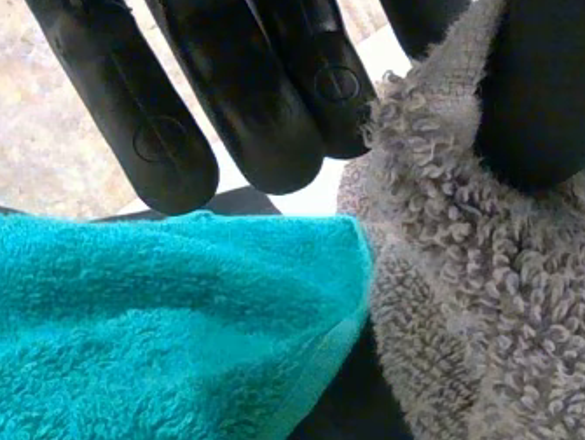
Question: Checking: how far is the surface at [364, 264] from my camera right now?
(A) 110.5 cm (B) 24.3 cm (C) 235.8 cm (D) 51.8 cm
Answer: B

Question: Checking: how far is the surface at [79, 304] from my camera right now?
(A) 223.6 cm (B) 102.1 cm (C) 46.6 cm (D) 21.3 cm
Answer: D

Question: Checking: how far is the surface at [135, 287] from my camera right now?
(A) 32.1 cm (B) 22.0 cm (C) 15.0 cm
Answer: B

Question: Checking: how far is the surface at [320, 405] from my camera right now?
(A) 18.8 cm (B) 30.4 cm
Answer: A

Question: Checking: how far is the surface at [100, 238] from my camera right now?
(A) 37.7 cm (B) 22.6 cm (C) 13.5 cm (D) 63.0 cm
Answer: B

